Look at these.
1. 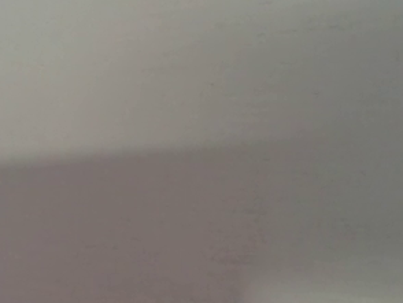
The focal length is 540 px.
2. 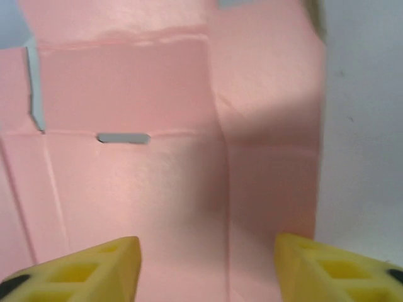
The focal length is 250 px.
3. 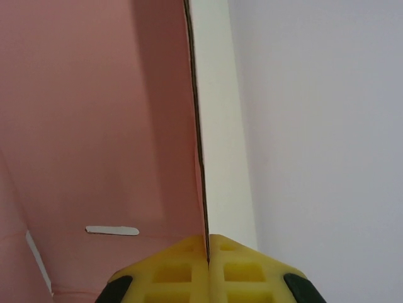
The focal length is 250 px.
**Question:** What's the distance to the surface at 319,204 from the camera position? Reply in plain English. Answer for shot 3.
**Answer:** Roughly 47.7 cm from the viewpoint.

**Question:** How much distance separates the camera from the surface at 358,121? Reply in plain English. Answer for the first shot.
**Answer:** Close to 18.7 cm.

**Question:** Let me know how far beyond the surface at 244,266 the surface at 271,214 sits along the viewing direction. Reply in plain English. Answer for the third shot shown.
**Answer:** I'd say 45.4 cm.

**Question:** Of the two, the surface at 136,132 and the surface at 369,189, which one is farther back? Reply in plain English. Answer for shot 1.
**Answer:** That would be the surface at 136,132.

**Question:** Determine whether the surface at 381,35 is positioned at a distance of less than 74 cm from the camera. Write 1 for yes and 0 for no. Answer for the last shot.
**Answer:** 1

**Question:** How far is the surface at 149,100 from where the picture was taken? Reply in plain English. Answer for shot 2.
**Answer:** Roughly 9.6 cm.

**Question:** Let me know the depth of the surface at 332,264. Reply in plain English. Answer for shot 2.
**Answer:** The camera is 7.1 cm from the surface at 332,264.

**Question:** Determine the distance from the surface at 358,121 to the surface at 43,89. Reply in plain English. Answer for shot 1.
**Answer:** It comes to 13.2 cm.

